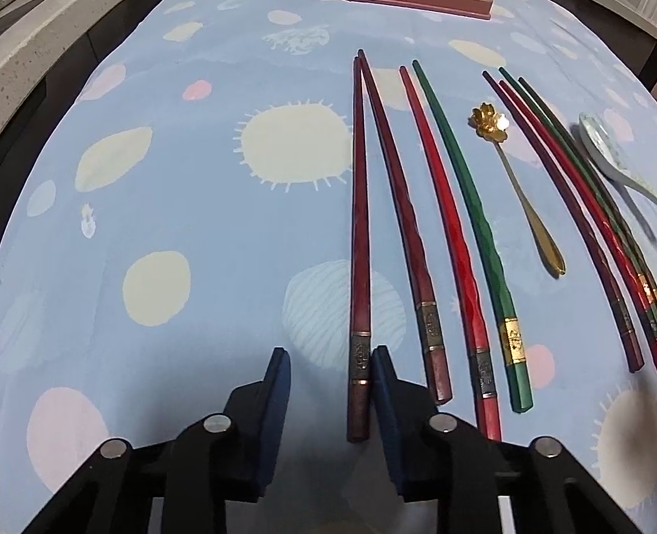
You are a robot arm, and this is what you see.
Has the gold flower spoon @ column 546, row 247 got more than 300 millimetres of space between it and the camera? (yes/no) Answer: No.
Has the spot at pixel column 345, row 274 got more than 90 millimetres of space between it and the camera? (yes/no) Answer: Yes.
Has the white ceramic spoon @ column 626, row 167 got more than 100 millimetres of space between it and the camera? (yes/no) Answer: Yes.
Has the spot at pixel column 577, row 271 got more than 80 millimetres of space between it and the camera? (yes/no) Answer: Yes.
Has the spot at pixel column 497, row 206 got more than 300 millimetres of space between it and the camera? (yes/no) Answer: No.
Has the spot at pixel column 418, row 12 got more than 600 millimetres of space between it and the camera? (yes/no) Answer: No.
